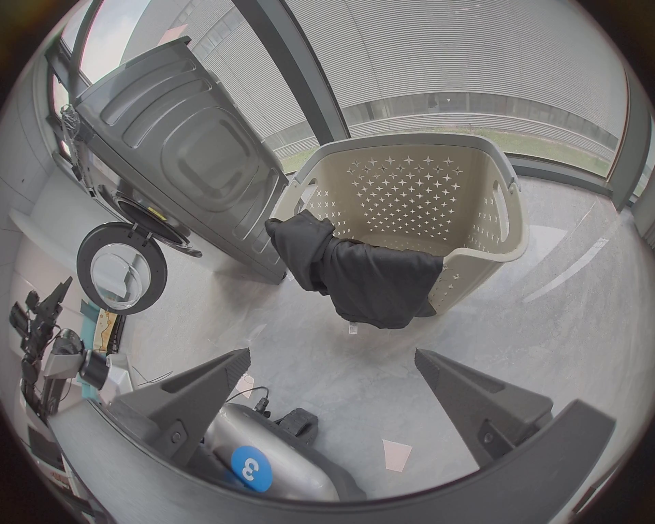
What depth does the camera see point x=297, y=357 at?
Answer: 52.9 cm
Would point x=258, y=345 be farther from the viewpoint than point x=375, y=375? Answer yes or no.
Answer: Yes
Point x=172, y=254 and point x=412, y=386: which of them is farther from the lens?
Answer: Point x=172, y=254
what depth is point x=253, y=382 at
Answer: 54.0 cm
